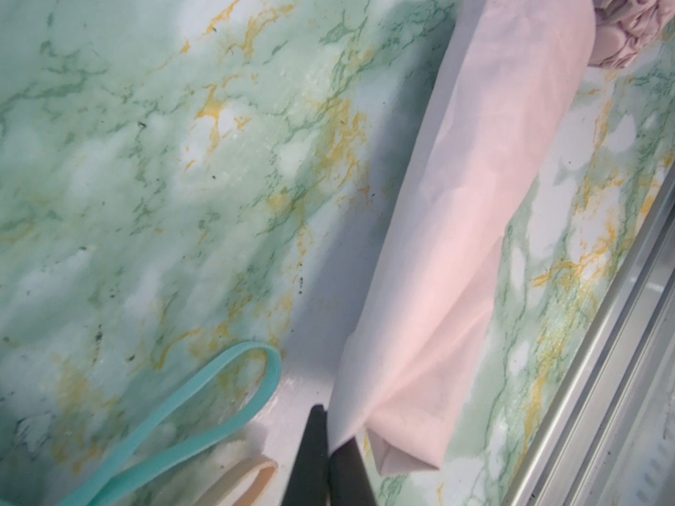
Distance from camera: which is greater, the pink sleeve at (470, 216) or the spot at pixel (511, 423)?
The spot at pixel (511, 423).
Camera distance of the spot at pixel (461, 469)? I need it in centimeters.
Roughly 16.6 centimeters.
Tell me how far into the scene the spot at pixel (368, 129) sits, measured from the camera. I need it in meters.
Roughly 0.129 meters.
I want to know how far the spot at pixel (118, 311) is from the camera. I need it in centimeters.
Roughly 10.0 centimeters.
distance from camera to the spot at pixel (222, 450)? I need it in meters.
Roughly 0.118 meters.
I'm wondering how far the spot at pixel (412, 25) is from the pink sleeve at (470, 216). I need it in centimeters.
Roughly 8.5 centimeters.
